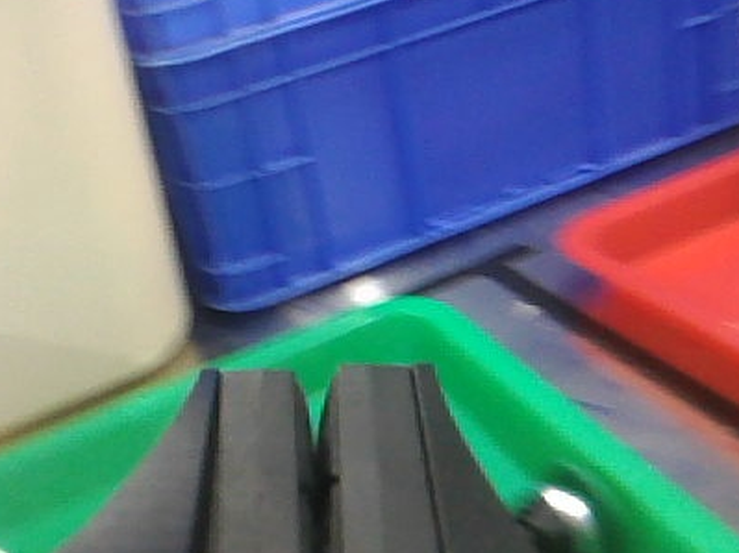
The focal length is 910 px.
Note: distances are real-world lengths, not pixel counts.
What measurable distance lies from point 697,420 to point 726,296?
98mm

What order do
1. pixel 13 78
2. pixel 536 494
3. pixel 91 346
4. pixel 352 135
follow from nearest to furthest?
pixel 536 494 < pixel 13 78 < pixel 91 346 < pixel 352 135

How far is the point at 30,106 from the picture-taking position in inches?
16.48

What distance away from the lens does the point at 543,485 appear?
0.34m

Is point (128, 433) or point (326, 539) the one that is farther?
point (128, 433)

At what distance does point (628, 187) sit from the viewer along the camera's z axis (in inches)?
24.03

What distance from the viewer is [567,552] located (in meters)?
0.33

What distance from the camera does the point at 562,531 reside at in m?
0.32

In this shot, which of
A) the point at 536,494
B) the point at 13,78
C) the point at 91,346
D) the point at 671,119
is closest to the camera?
the point at 536,494

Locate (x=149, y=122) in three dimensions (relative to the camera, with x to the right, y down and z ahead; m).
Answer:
(-0.126, -0.087, 0.510)

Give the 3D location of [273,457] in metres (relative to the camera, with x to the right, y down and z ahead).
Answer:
(-0.010, 0.019, 0.097)

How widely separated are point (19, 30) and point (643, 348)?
0.33 m

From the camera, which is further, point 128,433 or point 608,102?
point 608,102

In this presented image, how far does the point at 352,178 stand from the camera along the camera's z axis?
0.55 m

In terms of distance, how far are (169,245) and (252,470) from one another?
1.439ft

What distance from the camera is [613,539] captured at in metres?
0.34

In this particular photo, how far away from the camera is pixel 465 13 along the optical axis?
53.6 centimetres

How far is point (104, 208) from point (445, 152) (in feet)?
0.71

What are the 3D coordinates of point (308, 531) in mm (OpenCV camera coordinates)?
(-6, 23, 86)

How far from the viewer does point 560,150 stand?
0.61 m

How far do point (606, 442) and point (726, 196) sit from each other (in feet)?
0.78
